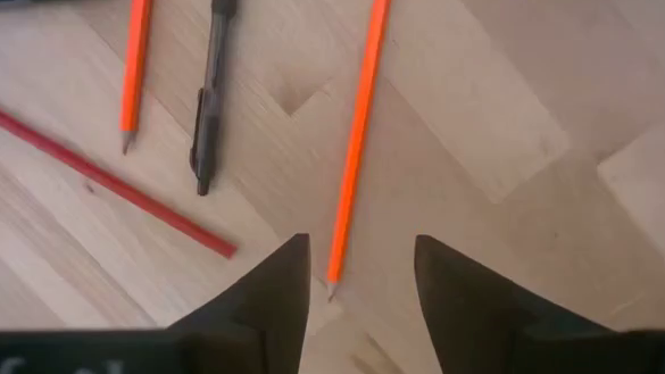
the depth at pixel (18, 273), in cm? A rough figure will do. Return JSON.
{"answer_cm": 21}

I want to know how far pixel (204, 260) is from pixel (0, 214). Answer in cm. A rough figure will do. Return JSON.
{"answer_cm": 12}

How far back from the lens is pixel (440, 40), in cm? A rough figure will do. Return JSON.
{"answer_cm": 17}

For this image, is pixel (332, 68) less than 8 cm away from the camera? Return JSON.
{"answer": false}

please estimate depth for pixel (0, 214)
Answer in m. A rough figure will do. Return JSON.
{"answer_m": 0.21}

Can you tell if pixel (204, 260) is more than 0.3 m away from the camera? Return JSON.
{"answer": false}

